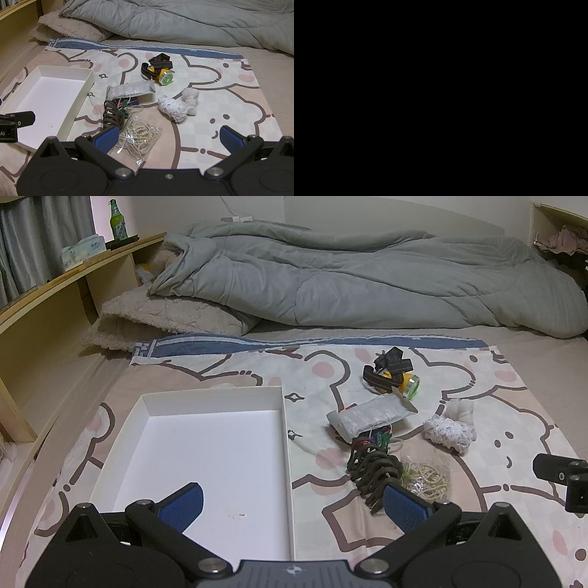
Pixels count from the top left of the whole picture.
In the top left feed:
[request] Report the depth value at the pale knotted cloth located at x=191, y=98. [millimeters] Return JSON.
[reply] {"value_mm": 409}
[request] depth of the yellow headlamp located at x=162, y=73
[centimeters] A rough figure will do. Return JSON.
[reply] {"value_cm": 48}
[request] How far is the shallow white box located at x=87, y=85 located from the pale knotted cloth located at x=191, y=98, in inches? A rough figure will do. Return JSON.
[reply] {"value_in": 12}
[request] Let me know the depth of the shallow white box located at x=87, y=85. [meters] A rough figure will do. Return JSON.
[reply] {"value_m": 0.44}
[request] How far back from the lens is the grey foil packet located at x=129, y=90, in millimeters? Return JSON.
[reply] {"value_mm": 415}
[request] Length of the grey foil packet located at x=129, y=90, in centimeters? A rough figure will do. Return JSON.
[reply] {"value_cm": 14}
